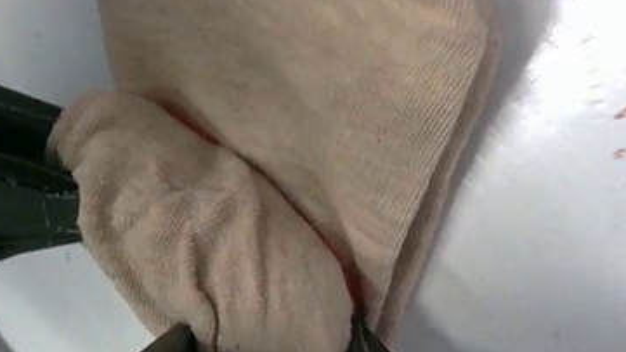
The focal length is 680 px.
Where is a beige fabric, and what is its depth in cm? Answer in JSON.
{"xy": [290, 6], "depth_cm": 12.1}
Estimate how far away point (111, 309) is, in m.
0.220
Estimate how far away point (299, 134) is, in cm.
13.4
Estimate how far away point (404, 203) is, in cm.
12.5
